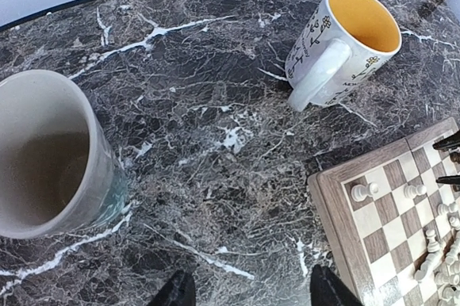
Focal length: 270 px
**Question:** How much lateral travel brings the tool tip in line with the mug at pixel (341,45)? If something is missing from the image, reply "absent".
**Answer:** right: 0.077 m

**Question:** Find a grey cup and give the pixel. If something is missing from the image, reply "absent".
**Answer:** (44,156)

**Question:** Locate the board with one point. If something is missing from the image, reply "absent".
**Answer:** (337,208)

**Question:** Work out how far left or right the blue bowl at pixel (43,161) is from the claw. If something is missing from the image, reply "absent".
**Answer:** absent

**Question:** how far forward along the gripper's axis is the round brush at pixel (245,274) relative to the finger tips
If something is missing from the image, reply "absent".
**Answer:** absent

